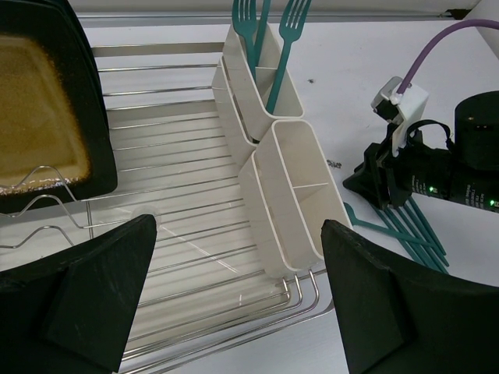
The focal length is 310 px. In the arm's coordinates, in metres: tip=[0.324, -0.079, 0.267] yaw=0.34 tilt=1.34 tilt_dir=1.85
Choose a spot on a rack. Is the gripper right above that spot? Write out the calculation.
Rack: pixel (179, 195)
Spot straight below the gripper: (198, 290)
Gap right in the image ≈ -0.032 m
Gap up in the image ≈ 0.115 m
Image right, in the arm's axes = (cos(yaw), sin(yaw)) = (cos(0.34), sin(0.34)) = (0.943, 0.333)
Image up, in the arm's axes = (-sin(yaw), cos(yaw)) = (-0.333, 0.943)
Move = gap right × image right + gap up × image up = -0.032 × (0.943, 0.333) + 0.115 × (-0.333, 0.943) = (-0.068, 0.098) m
Goal = tip + move = (0.324, -0.079) + (-0.068, 0.098) = (0.256, 0.019) m
Distance to move = √((-0.068)² + 0.098²) = 0.119 m
Lined up (within 0.02 m)? 0.119 ≥ 0.02, so no
